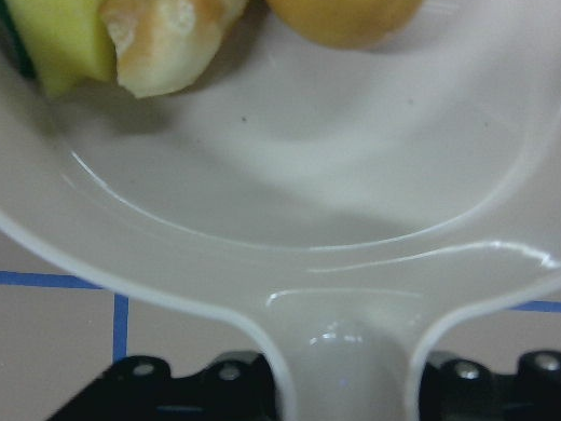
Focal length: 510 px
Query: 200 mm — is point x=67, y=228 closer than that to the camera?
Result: yes
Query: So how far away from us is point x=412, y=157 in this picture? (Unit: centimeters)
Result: 19.0 cm
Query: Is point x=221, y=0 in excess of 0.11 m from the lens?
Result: yes
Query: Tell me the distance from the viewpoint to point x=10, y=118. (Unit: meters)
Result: 0.161 m
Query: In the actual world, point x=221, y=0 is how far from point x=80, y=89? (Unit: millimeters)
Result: 63 mm
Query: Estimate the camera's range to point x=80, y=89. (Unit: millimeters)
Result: 182 mm
